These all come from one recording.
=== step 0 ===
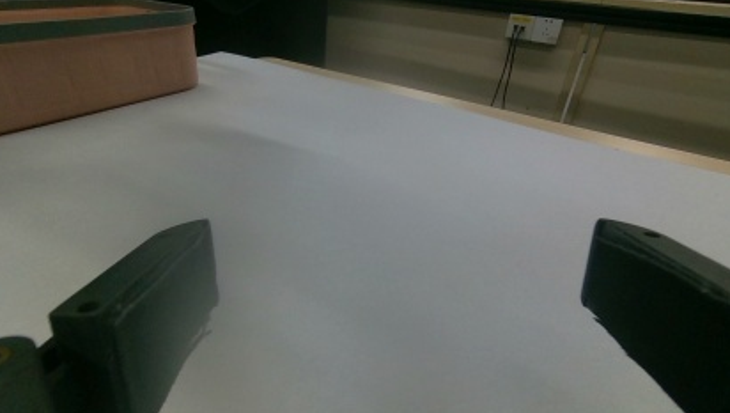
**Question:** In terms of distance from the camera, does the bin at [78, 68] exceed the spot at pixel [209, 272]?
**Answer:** Yes

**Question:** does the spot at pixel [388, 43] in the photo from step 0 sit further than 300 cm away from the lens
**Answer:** No

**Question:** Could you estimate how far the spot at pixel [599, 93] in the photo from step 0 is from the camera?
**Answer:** 132.6 cm

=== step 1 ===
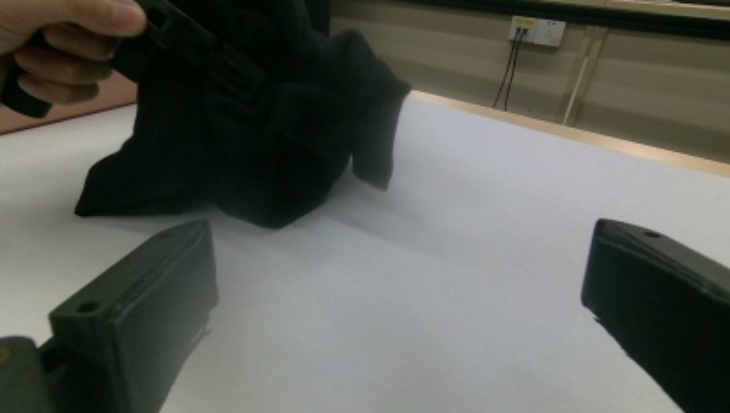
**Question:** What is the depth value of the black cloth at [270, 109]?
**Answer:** 22.9 cm

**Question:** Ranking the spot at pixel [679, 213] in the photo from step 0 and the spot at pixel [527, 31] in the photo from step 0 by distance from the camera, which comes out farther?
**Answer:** The spot at pixel [527, 31] in the photo from step 0

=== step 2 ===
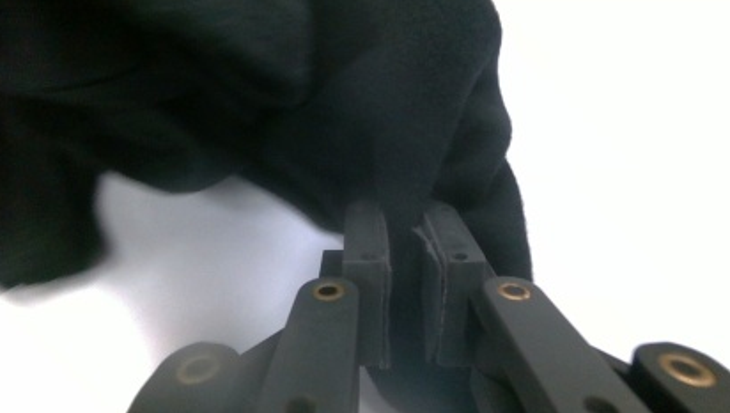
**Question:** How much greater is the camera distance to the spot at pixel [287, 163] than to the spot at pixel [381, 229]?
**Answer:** 3.5 cm

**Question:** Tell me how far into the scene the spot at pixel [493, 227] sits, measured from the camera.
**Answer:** 9.8 cm

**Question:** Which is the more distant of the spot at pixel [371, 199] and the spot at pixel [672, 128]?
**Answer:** The spot at pixel [672, 128]

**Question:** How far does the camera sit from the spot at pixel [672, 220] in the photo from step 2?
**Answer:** 12.9 cm

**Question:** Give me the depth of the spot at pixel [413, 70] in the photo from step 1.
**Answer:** 159.2 cm

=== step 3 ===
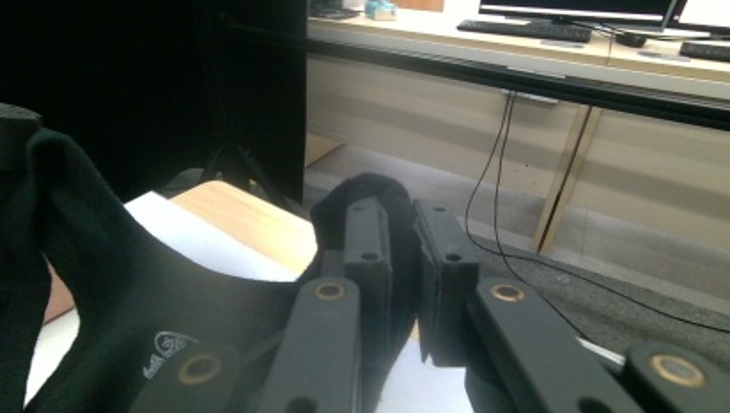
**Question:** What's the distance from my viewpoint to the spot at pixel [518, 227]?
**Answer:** 163.1 cm

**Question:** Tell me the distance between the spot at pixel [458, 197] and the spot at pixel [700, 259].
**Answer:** 95.7 cm

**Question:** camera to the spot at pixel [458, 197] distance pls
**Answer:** 181.2 cm

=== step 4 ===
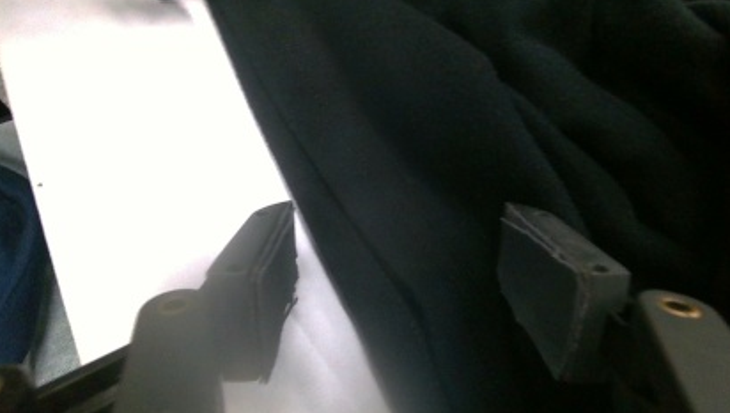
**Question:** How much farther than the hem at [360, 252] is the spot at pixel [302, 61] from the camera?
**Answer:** 2.0 cm

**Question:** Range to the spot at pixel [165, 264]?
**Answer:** 11.9 cm

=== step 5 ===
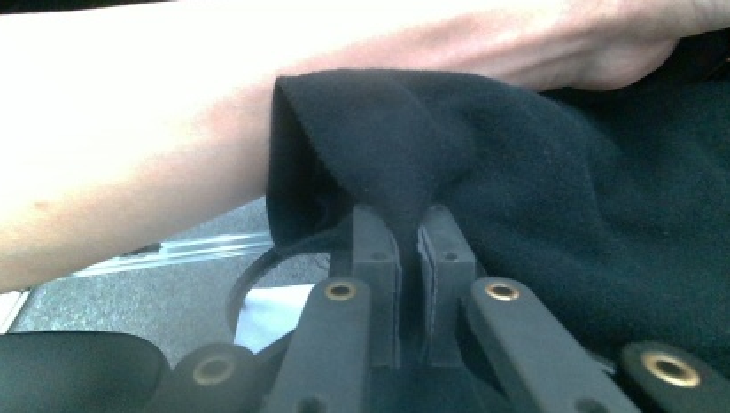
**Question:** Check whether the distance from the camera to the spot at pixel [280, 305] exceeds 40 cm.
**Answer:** No

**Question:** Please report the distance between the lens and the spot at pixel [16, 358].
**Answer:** 19.6 cm

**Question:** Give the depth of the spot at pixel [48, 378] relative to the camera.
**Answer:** 18.8 cm

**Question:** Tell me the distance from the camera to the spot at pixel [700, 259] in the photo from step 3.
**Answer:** 149.2 cm

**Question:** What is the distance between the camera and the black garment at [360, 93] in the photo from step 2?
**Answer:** 9.6 cm

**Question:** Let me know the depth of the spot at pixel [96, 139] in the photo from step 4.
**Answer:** 13.6 cm

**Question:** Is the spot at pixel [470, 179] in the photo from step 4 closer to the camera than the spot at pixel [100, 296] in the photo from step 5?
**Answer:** Yes

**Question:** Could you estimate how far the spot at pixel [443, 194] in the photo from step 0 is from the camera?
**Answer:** 29.5 cm

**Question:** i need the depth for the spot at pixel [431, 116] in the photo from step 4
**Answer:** 11.7 cm

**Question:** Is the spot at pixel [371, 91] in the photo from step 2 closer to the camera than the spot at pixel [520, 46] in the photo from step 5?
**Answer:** Yes

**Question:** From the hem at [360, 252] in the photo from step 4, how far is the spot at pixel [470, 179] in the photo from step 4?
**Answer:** 3.9 cm

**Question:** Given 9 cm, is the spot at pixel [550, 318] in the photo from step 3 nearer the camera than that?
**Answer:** Yes

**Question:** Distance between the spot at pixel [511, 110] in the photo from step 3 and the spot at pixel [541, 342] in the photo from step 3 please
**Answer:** 134.1 cm

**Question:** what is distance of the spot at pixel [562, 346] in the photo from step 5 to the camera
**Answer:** 5.8 cm

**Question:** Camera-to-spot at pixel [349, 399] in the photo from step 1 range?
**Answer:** 15.6 cm

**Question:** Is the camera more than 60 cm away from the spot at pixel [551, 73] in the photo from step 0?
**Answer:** Yes

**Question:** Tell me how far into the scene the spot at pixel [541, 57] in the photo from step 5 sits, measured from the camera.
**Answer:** 15.1 cm

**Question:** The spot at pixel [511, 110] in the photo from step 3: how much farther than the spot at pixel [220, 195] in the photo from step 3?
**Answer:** 69.7 cm

